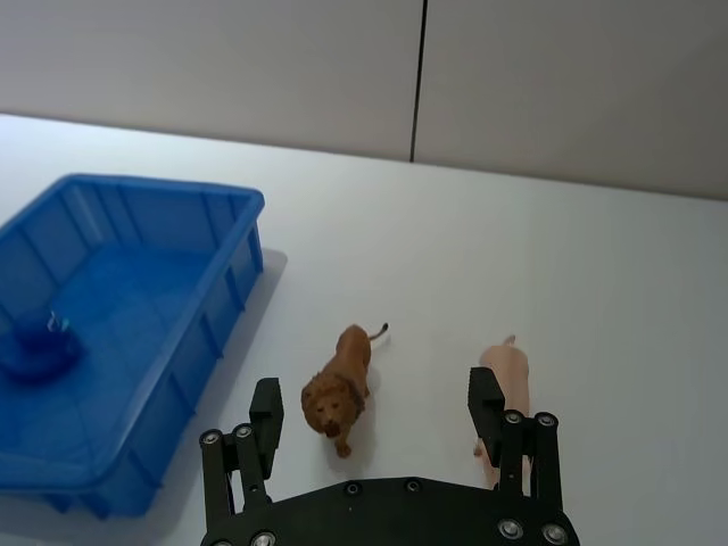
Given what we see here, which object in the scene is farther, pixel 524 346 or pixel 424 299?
pixel 424 299

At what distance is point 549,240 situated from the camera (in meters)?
0.430

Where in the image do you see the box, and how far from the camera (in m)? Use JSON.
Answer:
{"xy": [172, 193], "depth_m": 0.368}

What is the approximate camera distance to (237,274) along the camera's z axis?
0.342 meters

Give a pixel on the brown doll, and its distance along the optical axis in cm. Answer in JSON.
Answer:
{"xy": [337, 393], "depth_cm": 23.4}

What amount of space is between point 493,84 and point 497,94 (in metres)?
0.012

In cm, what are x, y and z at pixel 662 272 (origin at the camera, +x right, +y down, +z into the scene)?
(26.9, -0.1, 39.6)

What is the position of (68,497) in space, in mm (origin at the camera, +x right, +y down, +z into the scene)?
(-156, 119, 236)

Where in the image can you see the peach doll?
[505, 375]

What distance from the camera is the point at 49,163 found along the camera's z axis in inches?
20.86

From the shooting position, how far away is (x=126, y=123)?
23.34 inches

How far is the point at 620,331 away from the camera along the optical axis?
0.347 metres

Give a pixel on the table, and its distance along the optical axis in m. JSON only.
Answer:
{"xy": [569, 263], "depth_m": 0.405}

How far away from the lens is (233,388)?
1.018 feet

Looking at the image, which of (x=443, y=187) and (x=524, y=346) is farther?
(x=443, y=187)

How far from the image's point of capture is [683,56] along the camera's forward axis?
412mm

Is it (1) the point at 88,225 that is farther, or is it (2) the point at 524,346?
(1) the point at 88,225

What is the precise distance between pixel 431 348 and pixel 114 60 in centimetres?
51.0

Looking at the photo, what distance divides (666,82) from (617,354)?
284 millimetres

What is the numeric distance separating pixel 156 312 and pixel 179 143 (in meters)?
0.290

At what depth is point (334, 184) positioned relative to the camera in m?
0.500
